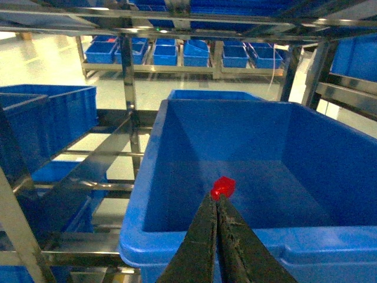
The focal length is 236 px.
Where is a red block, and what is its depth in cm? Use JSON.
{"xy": [223, 186], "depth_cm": 50.3}
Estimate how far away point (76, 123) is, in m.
0.844
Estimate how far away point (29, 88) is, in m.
1.005
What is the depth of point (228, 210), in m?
0.086
